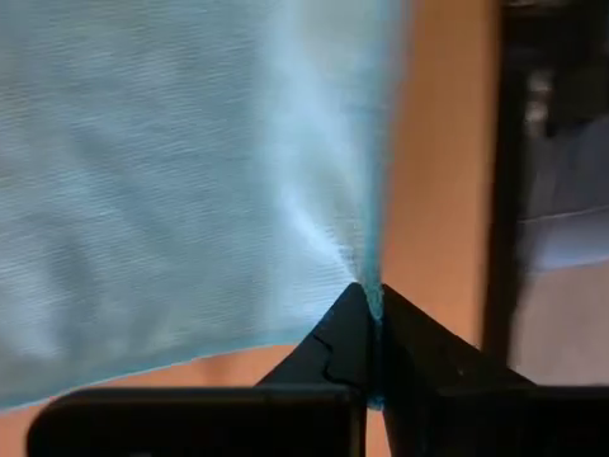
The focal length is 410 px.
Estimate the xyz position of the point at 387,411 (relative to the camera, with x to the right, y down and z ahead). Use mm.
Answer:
(18, 39, 86)

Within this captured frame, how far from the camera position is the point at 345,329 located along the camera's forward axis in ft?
0.252

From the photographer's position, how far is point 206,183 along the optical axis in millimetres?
153

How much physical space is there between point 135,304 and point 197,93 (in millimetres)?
79

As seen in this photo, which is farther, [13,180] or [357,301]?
[13,180]

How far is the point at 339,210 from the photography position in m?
0.162

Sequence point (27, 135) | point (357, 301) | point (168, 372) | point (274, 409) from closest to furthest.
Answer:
point (274, 409) < point (357, 301) < point (27, 135) < point (168, 372)

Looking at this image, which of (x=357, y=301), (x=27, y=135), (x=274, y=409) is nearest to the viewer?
(x=274, y=409)

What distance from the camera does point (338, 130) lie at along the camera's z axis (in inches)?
6.20

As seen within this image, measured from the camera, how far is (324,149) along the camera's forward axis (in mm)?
157

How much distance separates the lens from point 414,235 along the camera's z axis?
172mm

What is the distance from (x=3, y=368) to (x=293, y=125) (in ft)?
0.438

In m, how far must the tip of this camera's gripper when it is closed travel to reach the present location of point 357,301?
0.018

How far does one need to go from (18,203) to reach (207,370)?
8.9 cm

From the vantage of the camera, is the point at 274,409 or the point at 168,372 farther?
the point at 168,372

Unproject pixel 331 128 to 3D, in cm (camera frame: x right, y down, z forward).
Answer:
(1.1, -3.8, 15.7)

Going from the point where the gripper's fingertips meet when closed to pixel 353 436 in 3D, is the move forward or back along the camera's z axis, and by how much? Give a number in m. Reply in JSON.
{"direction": "back", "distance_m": 0.072}

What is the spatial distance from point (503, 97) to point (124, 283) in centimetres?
16.8

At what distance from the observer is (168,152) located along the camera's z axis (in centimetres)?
14.9

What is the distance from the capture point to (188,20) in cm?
14.3

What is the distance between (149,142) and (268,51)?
0.053 meters

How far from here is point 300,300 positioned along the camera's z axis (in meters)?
0.164

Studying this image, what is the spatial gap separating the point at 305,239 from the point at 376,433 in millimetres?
97

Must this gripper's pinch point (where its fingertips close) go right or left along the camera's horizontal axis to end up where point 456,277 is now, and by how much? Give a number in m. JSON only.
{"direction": "right", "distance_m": 0.049}

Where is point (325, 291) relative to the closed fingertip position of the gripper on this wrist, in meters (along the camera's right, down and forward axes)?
(-0.010, 0.005, 0.056)

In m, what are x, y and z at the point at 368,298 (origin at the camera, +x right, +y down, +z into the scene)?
(0.015, 0.016, 0.093)
